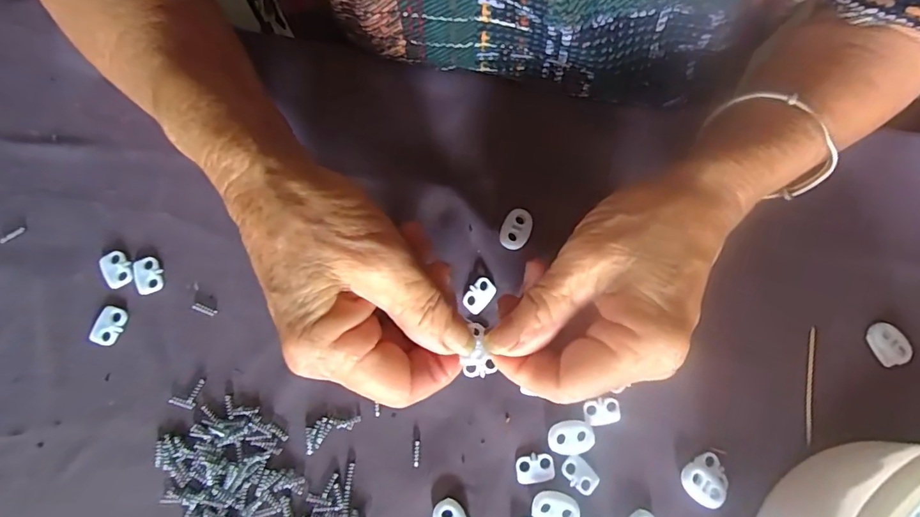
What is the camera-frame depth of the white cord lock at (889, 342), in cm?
24.8
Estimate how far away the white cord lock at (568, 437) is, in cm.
23.3
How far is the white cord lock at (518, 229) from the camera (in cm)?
25.6
